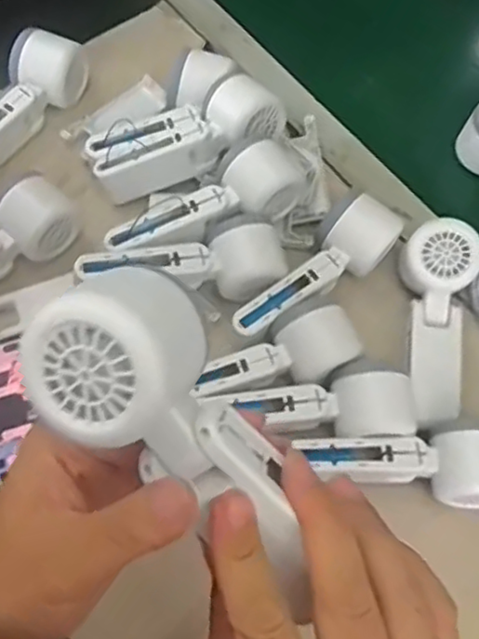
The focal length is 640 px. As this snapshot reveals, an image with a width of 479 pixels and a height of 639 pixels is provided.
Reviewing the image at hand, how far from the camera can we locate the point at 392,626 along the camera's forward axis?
0.729 ft

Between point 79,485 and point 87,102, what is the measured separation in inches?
17.62

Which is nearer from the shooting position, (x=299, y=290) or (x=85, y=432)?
(x=85, y=432)

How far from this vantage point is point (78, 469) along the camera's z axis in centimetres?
25.9

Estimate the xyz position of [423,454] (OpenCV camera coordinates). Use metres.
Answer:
(0.128, 0.095, 0.455)

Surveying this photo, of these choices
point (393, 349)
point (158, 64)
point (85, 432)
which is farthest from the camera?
point (158, 64)

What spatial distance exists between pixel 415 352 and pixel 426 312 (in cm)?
3.6

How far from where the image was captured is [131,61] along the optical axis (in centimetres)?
62.5

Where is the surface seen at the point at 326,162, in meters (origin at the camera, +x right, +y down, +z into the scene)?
(0.078, -0.142, 0.585)

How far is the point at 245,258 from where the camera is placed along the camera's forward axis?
1.652ft

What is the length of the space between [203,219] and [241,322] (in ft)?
0.29

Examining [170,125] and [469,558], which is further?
[170,125]

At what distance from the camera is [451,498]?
18.03 inches

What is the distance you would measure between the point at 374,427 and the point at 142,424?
0.897 ft

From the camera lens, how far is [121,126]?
21.61 inches

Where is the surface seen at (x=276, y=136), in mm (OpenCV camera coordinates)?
(31, -158, 554)

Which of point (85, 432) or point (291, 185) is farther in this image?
point (291, 185)

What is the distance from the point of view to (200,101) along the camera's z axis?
566 millimetres

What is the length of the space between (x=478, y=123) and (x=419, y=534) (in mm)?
358

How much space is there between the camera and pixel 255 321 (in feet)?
1.62

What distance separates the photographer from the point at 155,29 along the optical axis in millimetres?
640

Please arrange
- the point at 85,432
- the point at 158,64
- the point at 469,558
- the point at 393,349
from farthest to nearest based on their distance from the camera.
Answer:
the point at 158,64 > the point at 393,349 > the point at 469,558 > the point at 85,432

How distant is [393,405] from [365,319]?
0.332ft
